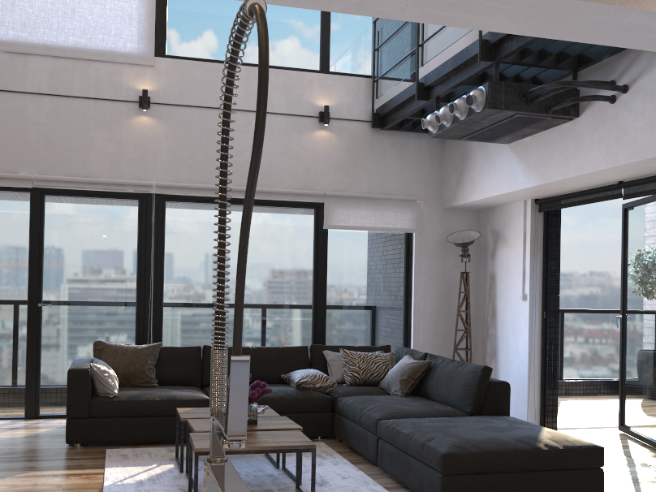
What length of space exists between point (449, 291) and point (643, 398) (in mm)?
2068

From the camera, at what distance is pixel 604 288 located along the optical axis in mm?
42333

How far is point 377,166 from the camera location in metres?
7.21

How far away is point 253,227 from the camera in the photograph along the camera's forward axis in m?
6.90

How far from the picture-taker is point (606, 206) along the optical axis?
42.6 meters

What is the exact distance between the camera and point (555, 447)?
3993 millimetres

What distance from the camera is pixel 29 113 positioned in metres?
6.31

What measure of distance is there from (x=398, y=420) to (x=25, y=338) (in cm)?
353

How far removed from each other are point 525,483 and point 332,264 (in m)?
3.54

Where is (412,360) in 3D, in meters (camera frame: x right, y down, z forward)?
(0.69, 0.93, 5.82)

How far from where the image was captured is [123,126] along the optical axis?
257 inches

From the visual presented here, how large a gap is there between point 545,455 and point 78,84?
497cm

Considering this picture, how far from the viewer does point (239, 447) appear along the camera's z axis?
0.84m

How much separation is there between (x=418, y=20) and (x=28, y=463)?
3.76 m

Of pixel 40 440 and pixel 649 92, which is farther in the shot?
pixel 40 440

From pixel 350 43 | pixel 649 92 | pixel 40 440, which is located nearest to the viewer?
pixel 649 92

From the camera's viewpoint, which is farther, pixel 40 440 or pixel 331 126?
pixel 331 126

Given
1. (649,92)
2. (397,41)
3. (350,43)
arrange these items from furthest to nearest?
(350,43) → (397,41) → (649,92)

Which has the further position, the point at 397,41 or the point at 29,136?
the point at 397,41

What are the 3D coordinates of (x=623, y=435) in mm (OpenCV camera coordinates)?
(2616, 1678, 6381)

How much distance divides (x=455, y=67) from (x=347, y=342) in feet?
9.43

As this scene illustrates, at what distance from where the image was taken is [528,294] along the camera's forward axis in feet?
21.3

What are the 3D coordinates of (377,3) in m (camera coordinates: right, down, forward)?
(0.18, -0.87, 2.64)
